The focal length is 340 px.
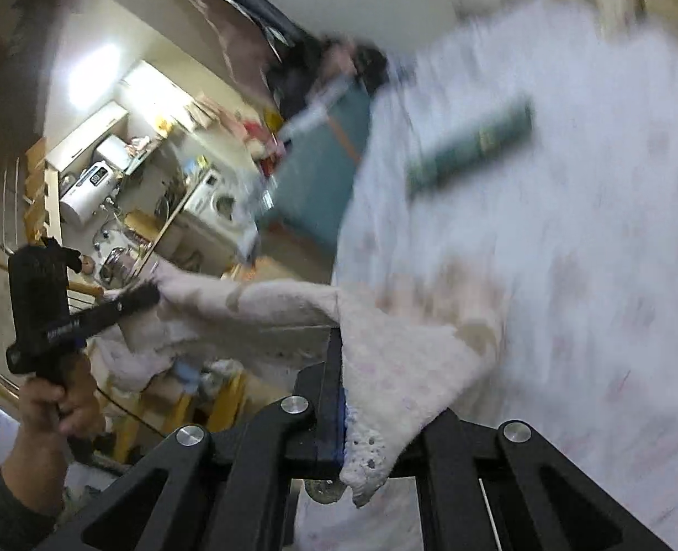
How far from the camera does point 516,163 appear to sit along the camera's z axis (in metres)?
0.53

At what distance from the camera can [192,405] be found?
1656 millimetres

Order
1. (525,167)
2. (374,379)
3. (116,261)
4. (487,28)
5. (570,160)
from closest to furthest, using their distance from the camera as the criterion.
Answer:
(374,379) → (570,160) → (525,167) → (487,28) → (116,261)

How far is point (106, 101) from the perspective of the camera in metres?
2.48

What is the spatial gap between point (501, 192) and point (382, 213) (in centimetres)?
29.9

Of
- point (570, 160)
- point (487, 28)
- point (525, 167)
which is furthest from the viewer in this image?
point (487, 28)

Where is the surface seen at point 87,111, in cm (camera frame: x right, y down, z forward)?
(-245.9, -150.9, 232.1)

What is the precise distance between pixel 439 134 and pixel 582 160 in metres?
0.44

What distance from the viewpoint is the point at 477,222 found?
1.759 ft

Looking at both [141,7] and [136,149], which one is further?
[136,149]

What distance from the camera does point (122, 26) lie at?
77.42 inches

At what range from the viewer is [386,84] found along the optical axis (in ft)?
4.27

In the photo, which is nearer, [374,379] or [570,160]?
[374,379]

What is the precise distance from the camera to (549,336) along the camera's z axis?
344 mm

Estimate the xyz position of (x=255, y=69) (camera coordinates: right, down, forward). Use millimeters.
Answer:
(-365, -860, 1220)

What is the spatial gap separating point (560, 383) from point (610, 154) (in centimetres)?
34.2

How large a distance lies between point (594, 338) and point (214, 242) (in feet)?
9.66

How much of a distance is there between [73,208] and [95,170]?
17.38 inches

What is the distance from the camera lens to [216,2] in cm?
105.0

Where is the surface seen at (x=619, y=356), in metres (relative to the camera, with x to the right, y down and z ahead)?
(0.289, 0.092, 0.258)

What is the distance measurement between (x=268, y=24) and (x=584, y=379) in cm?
136.6

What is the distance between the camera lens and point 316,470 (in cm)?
7.4

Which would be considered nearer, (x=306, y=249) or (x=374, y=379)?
(x=374, y=379)
